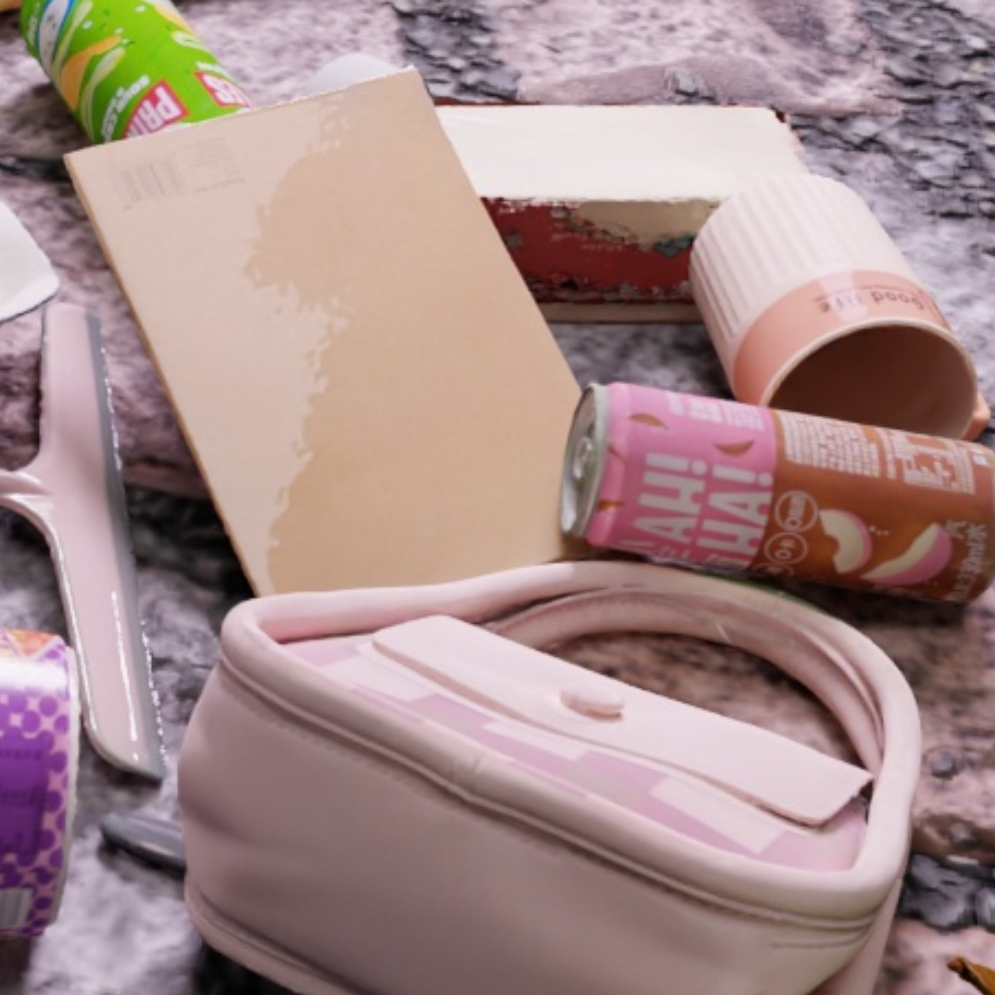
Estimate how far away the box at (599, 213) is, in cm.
84.5
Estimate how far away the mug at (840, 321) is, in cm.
77.9
